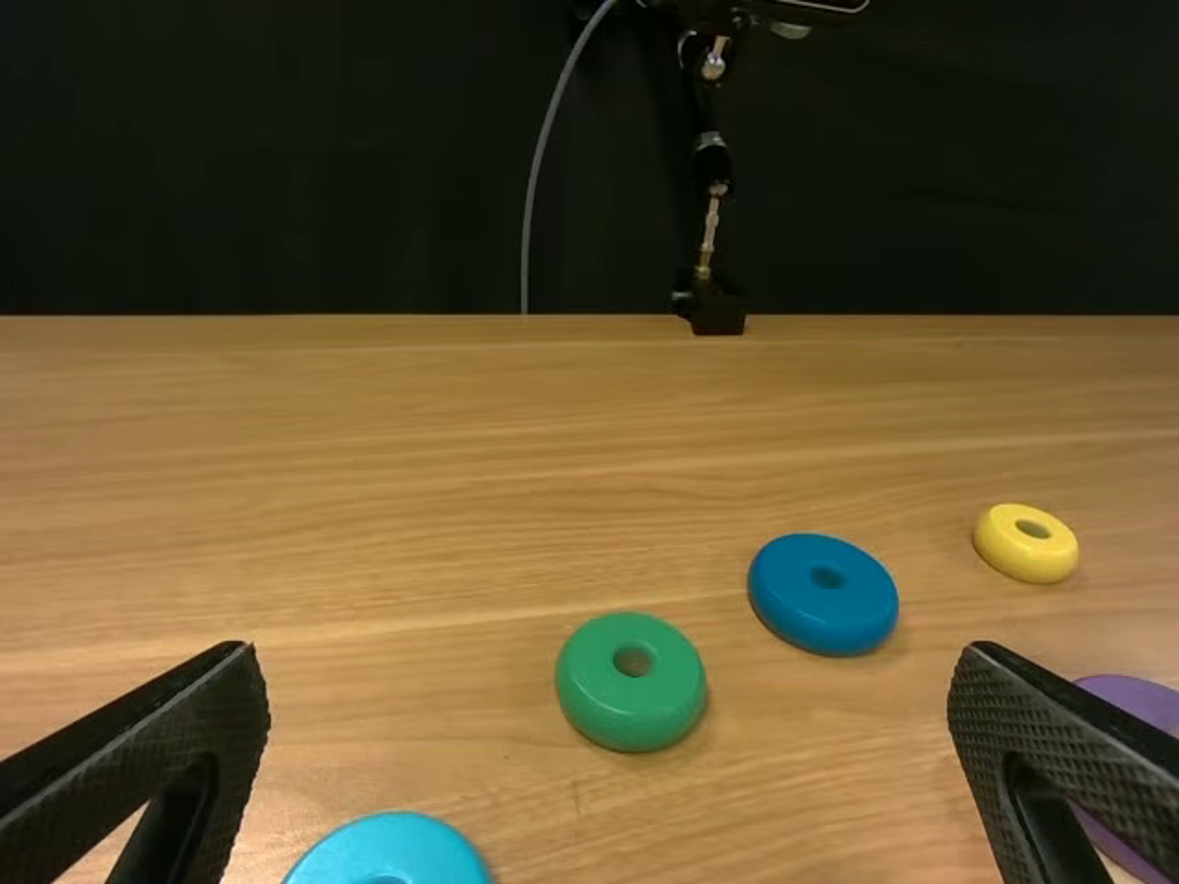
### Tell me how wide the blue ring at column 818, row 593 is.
To fit around the blue ring at column 818, row 593, the fingers should spread 6.6 cm.

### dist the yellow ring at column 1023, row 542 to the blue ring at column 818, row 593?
The yellow ring at column 1023, row 542 and the blue ring at column 818, row 593 sit about 12.9 cm from each other.

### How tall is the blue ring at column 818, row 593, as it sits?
The blue ring at column 818, row 593 stands 2.0 cm high.

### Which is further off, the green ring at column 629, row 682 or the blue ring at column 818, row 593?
Between the green ring at column 629, row 682 and the blue ring at column 818, row 593, the greater distance from the camera belongs to the blue ring.

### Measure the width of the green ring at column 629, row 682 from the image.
A gripper closing on the green ring at column 629, row 682 needs an opening of about 5.5 cm.

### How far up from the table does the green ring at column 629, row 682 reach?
In this pose, the height of the green ring at column 629, row 682 is 2.0 cm.

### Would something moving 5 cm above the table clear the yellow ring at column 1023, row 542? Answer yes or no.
yes

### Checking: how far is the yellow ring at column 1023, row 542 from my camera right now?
The yellow ring at column 1023, row 542 lies at roughly 36.3 cm from the camera.

